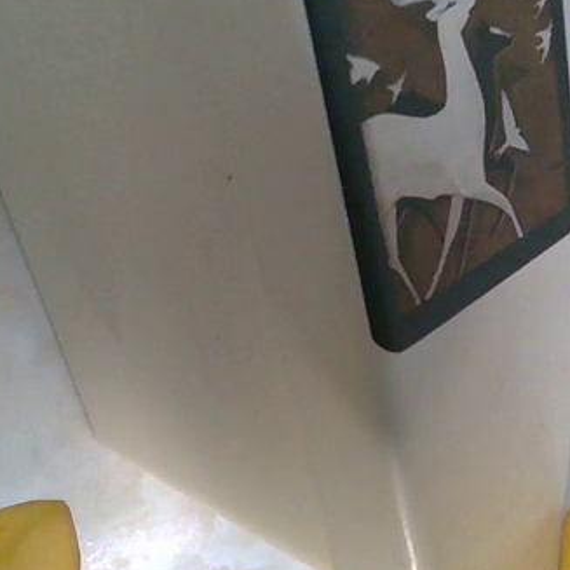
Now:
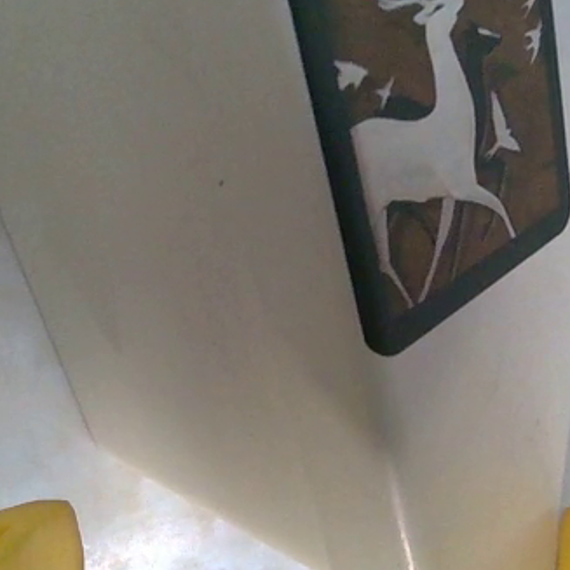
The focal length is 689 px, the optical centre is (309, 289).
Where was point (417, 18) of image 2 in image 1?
[429, 14]
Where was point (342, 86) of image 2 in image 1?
[354, 80]
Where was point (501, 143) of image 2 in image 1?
[510, 143]
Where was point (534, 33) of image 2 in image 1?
[544, 34]
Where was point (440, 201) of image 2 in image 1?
[449, 198]
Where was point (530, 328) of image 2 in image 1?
[536, 332]
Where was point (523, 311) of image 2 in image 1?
[530, 314]
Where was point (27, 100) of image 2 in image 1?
[30, 96]
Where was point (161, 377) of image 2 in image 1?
[163, 376]
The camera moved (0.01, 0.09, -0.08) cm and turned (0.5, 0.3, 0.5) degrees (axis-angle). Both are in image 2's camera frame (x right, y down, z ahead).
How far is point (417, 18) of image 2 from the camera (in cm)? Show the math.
Same point in image 1: (429, 14)
Lens distortion: small
With the camera's turn undone = (429, 14) rotated by (-0.5, -0.3, -0.5) degrees = (423, 20)
Parallax in x = 423 - 417 = 6 px, too small to triangulate
Depth by eye ~ 6.2 cm
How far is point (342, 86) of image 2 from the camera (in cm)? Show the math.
Same point in image 1: (354, 80)
Lens distortion: small
With the camera's turn undone = (354, 80) rotated by (-0.5, -0.3, -0.5) degrees = (348, 86)
Parallax in x = 348 - 342 = 6 px, too small to triangulate
Depth by eye ~ 5.7 cm
